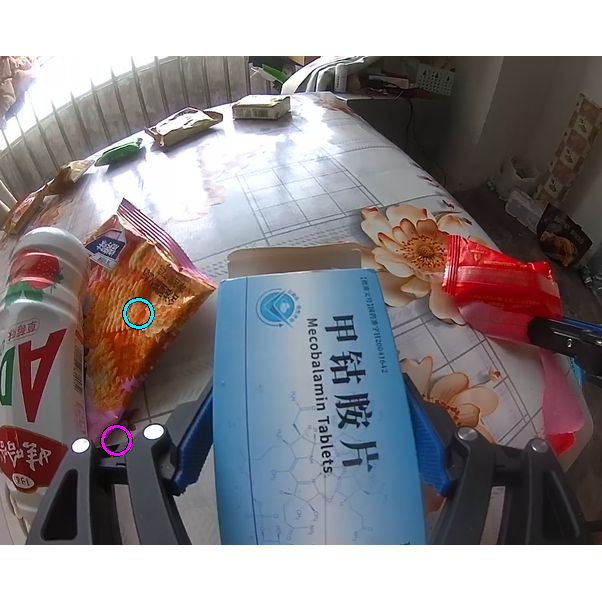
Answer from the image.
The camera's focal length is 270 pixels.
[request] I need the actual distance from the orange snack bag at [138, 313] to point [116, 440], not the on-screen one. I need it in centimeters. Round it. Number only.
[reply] 8
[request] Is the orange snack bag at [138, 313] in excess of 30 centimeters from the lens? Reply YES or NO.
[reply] NO
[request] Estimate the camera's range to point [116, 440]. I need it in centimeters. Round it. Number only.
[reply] 11
